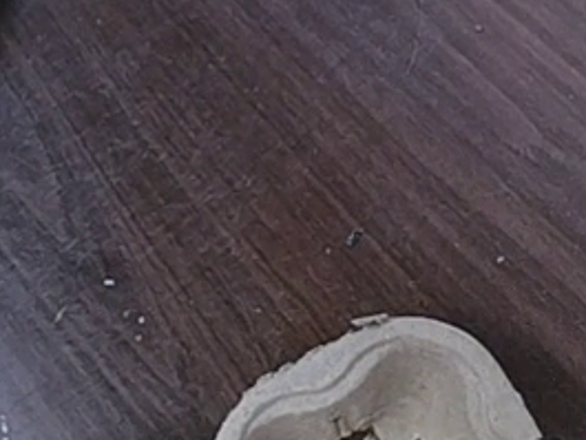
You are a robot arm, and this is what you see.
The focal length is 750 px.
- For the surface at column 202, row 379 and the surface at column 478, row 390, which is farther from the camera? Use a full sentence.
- Measured from the camera, the farther of the surface at column 202, row 379 and the surface at column 478, row 390 is the surface at column 202, row 379.
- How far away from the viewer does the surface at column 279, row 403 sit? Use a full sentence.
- The picture puts the surface at column 279, row 403 at a depth of 246 millimeters.
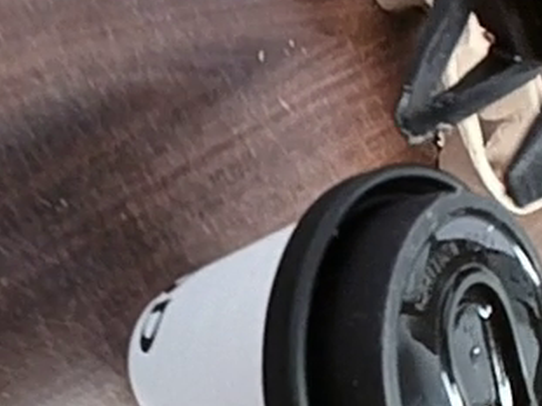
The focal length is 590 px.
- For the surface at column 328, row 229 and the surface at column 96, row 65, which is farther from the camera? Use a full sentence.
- Measured from the camera, the farther of the surface at column 328, row 229 and the surface at column 96, row 65 is the surface at column 96, row 65.
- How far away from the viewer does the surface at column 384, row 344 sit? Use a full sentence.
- The picture puts the surface at column 384, row 344 at a depth of 97 millimeters.
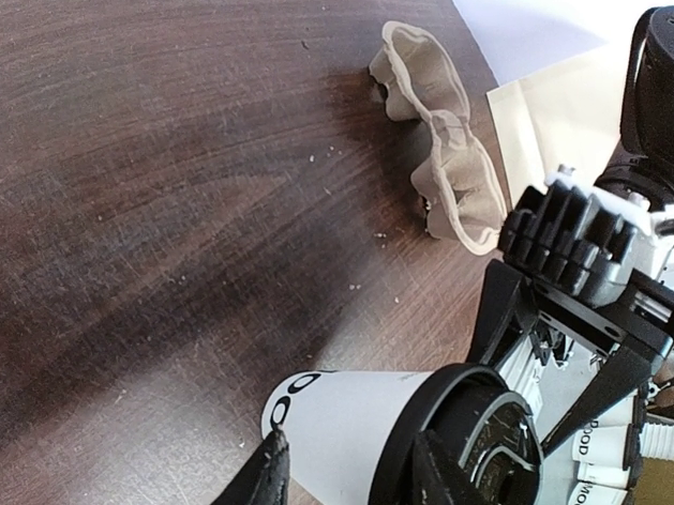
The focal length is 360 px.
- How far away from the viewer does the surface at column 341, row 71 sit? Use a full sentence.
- The picture puts the surface at column 341, row 71 at a depth of 274 millimeters.
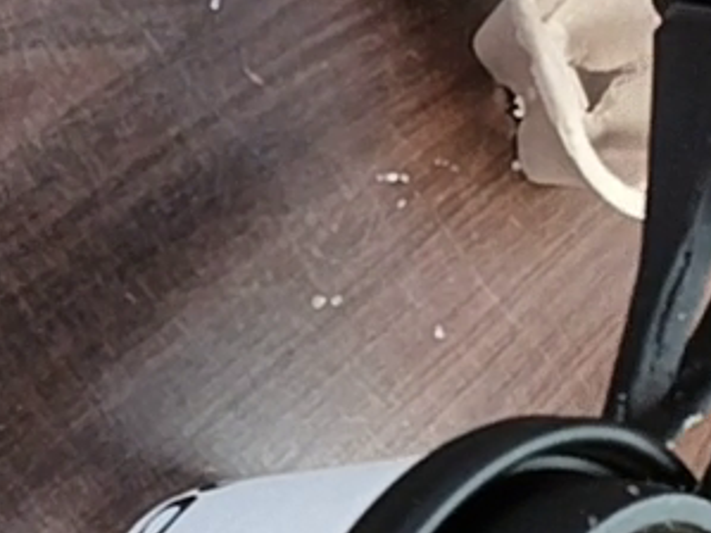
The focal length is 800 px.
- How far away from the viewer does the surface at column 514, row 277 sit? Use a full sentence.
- The picture puts the surface at column 514, row 277 at a depth of 271 millimeters.
